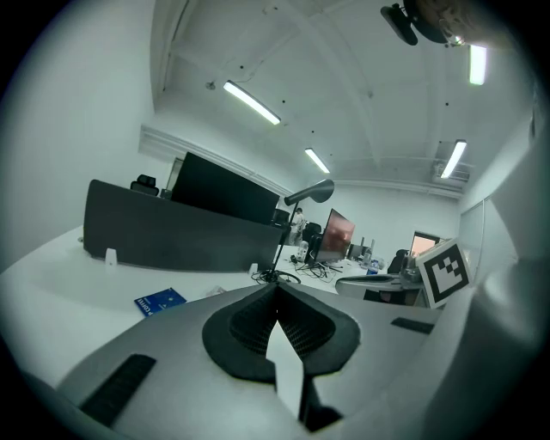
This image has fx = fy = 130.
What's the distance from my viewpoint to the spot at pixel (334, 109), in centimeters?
Somewhere near 204.3 cm.
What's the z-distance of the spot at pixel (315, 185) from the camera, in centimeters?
The depth is 67.3 cm.
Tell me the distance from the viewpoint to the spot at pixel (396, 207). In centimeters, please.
About 293.6 cm from the camera.
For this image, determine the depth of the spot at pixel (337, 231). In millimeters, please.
It's roughly 910 mm from the lens.
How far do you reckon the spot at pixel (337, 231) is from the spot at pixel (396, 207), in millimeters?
Close to 3657 mm.
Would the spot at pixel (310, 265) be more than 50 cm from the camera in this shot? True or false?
True
